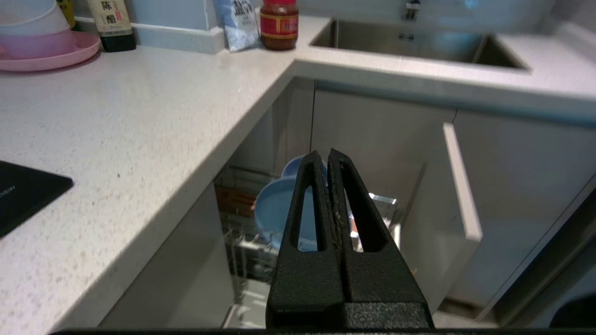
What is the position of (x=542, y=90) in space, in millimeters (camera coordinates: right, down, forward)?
(439, -145, 542)

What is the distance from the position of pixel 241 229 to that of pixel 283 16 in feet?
1.50

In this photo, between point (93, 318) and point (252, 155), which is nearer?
point (93, 318)

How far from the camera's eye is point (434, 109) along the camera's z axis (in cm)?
63.8

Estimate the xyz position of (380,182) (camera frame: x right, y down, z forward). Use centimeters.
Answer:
(21.6, 3.2, 80.3)

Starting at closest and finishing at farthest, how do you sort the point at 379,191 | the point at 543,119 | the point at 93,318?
the point at 93,318 → the point at 543,119 → the point at 379,191

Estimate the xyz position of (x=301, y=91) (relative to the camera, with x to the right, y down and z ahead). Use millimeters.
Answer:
(7, -184, 711)

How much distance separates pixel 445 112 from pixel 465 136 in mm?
73

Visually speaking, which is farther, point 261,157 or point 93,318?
point 261,157

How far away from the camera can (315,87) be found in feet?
2.29

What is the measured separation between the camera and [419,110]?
0.65 meters

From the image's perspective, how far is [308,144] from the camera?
0.79 meters

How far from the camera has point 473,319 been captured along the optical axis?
3.331ft

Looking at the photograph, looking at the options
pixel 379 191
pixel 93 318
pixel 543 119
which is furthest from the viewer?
pixel 379 191

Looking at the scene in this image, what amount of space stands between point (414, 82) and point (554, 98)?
0.795 feet

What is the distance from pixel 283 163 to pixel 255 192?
0.401 ft

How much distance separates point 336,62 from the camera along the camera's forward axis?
63.9 cm

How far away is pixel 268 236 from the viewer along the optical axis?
0.67m

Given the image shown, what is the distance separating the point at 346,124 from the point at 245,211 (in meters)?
0.32

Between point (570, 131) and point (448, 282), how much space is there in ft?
1.36

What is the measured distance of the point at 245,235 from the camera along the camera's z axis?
27.35 inches

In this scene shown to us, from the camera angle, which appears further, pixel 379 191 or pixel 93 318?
pixel 379 191

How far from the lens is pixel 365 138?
740 millimetres
